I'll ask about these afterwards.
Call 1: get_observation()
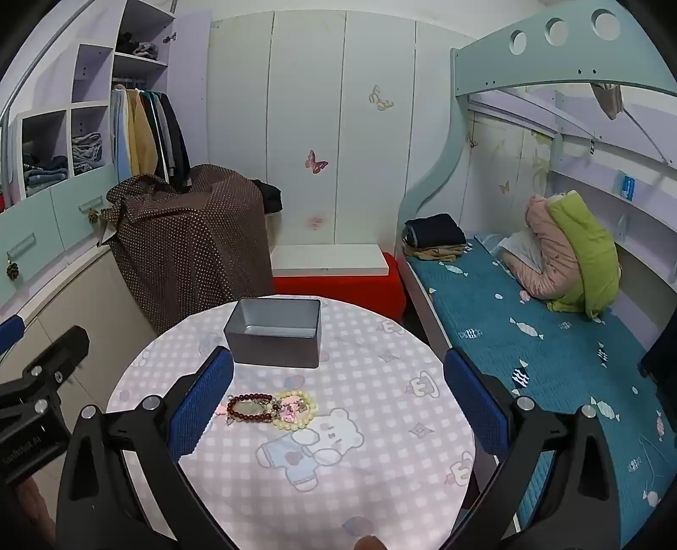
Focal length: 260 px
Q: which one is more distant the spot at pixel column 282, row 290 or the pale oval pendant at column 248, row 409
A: The spot at pixel column 282, row 290
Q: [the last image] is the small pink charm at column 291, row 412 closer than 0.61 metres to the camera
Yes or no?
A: Yes
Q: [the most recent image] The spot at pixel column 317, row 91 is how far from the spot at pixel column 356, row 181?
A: 0.559 metres
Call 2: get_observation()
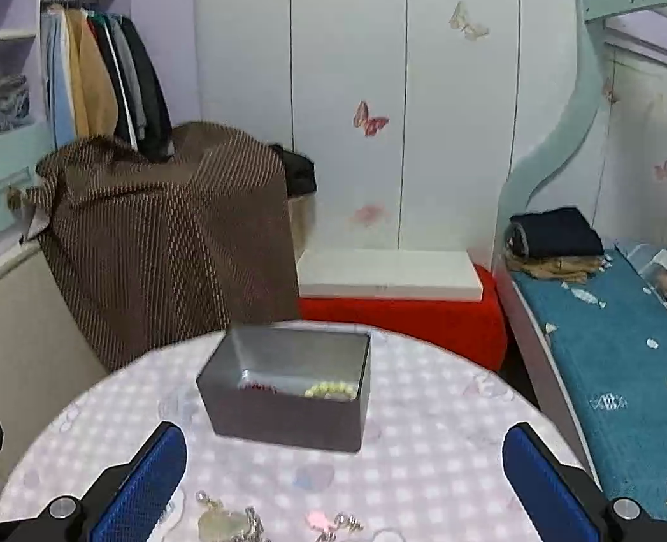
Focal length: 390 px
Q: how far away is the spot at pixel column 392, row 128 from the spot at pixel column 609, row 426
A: 1.130 metres
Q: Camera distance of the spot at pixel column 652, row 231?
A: 1.262 metres
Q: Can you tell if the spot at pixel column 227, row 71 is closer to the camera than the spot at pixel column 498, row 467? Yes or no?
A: No
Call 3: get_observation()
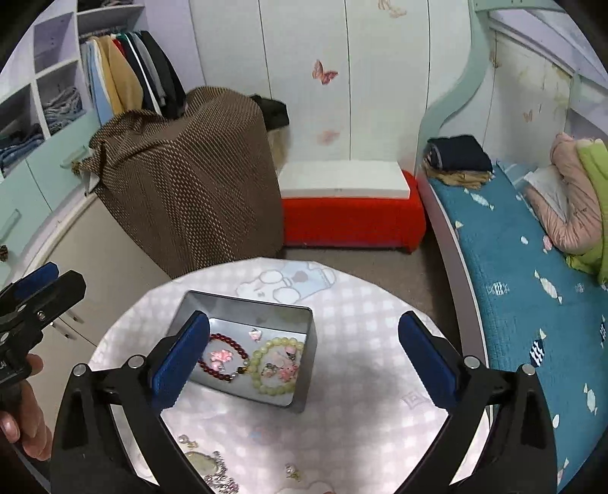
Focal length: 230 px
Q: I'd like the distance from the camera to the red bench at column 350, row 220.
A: 1.080 metres
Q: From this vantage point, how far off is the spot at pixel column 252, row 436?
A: 0.178 metres
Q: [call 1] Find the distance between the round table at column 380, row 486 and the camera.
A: 0.225 metres
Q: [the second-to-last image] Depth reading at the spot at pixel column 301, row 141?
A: 1.377 metres
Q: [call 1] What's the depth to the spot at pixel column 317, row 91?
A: 1.133 metres
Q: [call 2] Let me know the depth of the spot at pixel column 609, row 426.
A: 0.605 metres
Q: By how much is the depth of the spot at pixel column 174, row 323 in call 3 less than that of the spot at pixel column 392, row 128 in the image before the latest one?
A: 1.106 metres
